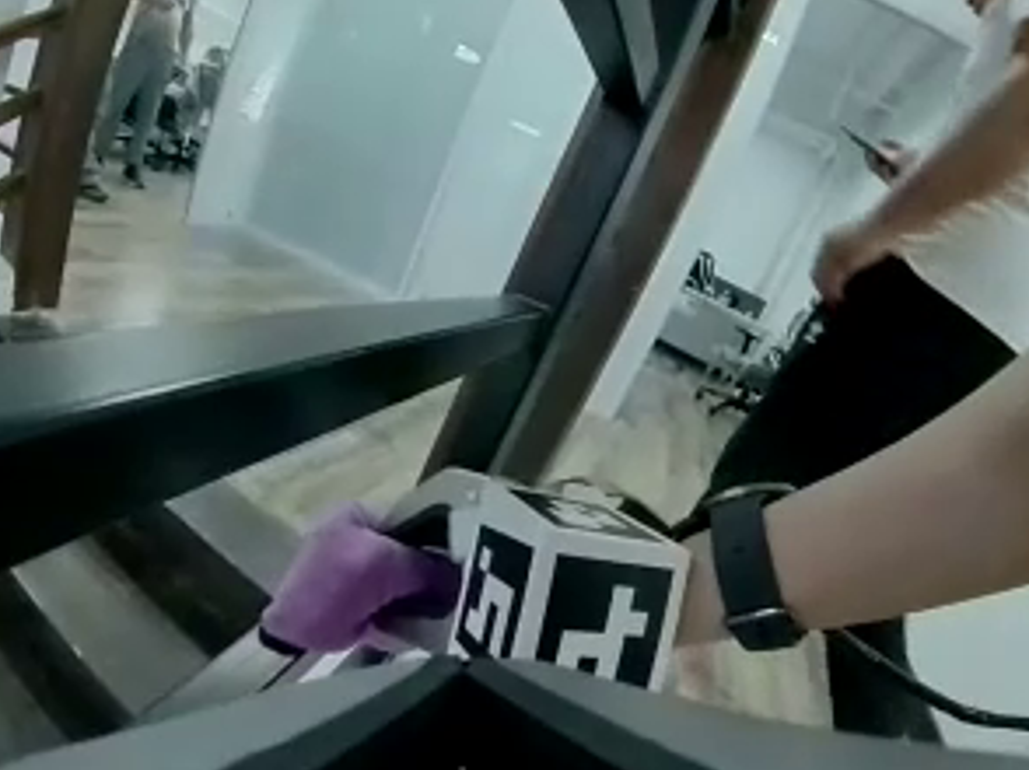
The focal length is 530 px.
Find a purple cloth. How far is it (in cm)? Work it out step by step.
Location: (348, 582)
Opposite edges: (333, 650), (397, 542)
Size in the image = sqrt((397 - 333)^2 + (650 - 542)^2) = 126 px
True size: about 7.5 cm
Distance = focal length * true size / size in the image = 530 * 7.5 / 126 = 31.5 cm
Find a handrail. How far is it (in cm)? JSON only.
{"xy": [19, 26], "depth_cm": 85.2}
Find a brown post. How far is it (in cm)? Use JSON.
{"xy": [50, 176], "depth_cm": 106.7}
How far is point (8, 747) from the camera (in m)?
0.60
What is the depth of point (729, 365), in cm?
375.0
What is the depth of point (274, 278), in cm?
237.8
